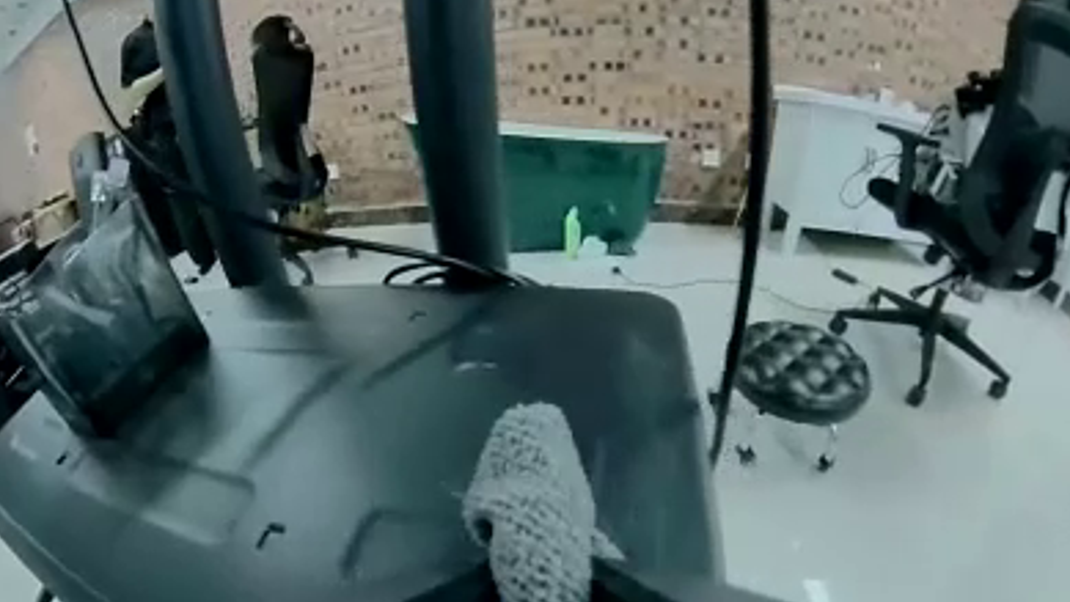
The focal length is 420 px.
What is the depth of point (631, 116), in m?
2.112
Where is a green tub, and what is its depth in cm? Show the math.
Pixel: (554, 171)
Edges: (583, 130), (583, 235)
Span in the image = 235 - 130 = 105 px
Actual span ≈ 48.1 cm
Depth = focal length · actual span / span in the image = 420 · 48.1 / 105 = 192.4 cm
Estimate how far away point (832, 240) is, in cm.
213.0
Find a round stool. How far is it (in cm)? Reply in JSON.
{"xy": [799, 372], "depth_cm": 81.6}
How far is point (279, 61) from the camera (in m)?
1.339
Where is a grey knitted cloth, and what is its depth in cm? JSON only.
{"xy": [529, 504], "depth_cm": 8.4}
